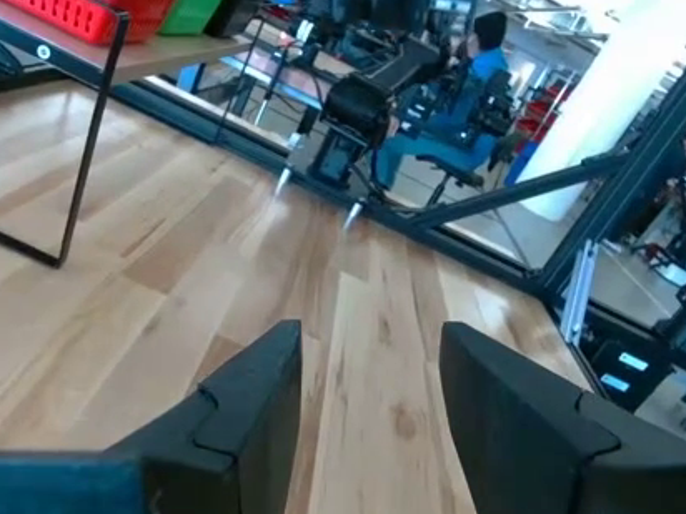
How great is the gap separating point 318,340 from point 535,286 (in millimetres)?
469

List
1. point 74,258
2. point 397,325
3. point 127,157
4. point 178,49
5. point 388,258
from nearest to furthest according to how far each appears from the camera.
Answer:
point 74,258, point 178,49, point 397,325, point 127,157, point 388,258

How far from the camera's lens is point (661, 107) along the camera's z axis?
688 millimetres

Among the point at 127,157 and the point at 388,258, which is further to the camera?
the point at 388,258

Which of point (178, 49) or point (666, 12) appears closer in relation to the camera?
point (178, 49)

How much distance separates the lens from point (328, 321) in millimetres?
473

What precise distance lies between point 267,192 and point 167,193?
6.07 inches

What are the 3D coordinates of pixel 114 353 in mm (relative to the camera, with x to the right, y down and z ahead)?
(-139, 59, 324)

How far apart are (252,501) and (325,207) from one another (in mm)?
661

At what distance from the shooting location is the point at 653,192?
769 mm

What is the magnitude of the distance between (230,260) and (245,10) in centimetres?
28.6

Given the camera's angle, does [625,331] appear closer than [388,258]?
No

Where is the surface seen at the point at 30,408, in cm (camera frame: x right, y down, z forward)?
(-15.7, 7.6, 26.6)

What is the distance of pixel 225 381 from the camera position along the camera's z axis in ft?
0.251

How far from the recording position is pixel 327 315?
1.574 feet

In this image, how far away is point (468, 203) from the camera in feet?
2.477

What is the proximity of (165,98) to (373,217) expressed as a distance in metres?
0.329

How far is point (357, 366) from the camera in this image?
0.435 m

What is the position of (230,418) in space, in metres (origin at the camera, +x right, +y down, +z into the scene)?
(-0.014, 0.020, 0.066)

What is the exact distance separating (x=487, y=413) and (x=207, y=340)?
1.034 feet

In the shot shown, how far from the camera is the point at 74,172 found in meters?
0.488

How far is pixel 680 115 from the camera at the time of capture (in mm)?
679

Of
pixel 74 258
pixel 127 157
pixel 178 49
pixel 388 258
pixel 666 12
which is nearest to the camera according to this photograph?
pixel 74 258
